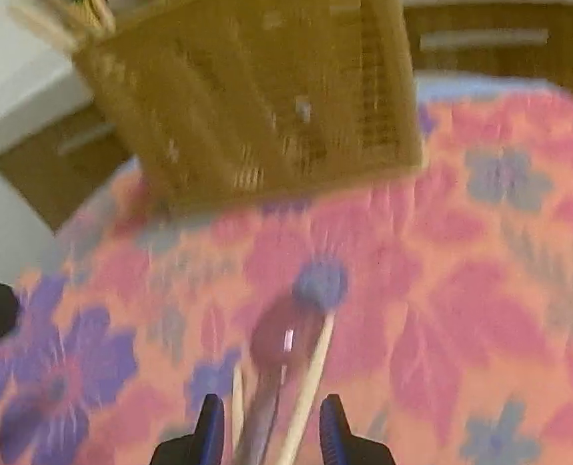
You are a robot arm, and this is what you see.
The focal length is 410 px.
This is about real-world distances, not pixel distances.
Query: From point (198, 352), how far is point (108, 264)?
Result: 0.125 metres.
Query: How far away does point (291, 106) sit from the point where this was shot?
Result: 0.221 metres.
Query: what depth is point (378, 70) at
Result: 0.203 metres.
Query: What depth does the camera see point (224, 20) at?
Result: 0.185 metres.
Query: I'm trying to tell which is farther from the camera, point (108, 264) or point (198, 352).
Result: Point (108, 264).
Query: Point (237, 402) is how far from the camera?
Result: 0.172 metres.
Query: Camera-to-point (249, 463) range?
Result: 0.149 metres.
